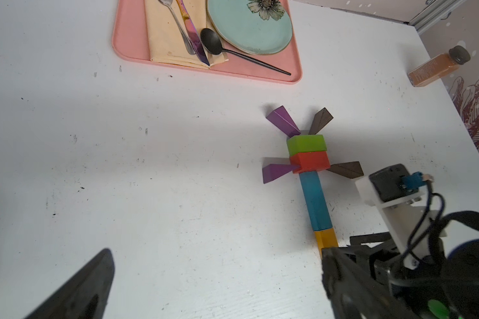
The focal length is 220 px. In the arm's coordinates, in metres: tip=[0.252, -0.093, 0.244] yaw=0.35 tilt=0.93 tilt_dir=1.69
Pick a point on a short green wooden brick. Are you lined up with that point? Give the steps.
Short green wooden brick: at (307, 144)
Going straight down, the gripper lands at: (170, 246)
Gap right in the picture ≈ 0.224 m
Gap up in the picture ≈ 0.153 m
Picture right, in the arm's axes = (cos(yaw), sin(yaw)) = (cos(0.35), sin(0.35)) = (0.939, 0.343)
Picture up, in the arm's axes = (-sin(yaw), cos(yaw)) = (-0.343, 0.939)
Move = gap right * picture right + gap up * picture up = 0.224 * (0.939, 0.343) + 0.153 * (-0.343, 0.939) = (0.158, 0.220) m
Target = tip + move = (0.252, -0.093) + (0.158, 0.220) = (0.410, 0.127) m
Distance to move = sqrt(0.158^2 + 0.220^2) = 0.271 m
Lined up (within 0.02 m)? 0.271 >= 0.02, so no
